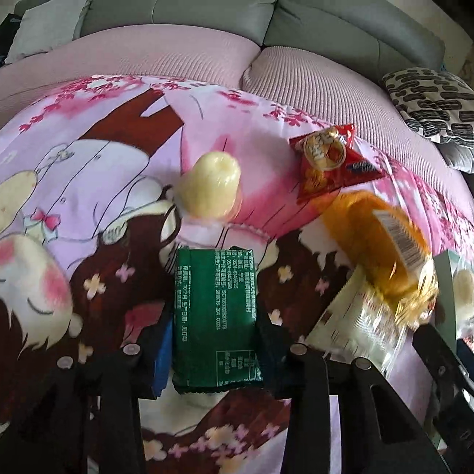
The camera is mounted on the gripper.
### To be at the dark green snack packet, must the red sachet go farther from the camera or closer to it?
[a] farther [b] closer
[b]

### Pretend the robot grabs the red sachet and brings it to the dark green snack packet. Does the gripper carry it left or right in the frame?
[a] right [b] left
[b]

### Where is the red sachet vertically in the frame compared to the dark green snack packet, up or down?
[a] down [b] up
[b]

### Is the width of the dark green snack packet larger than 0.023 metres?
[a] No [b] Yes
[b]

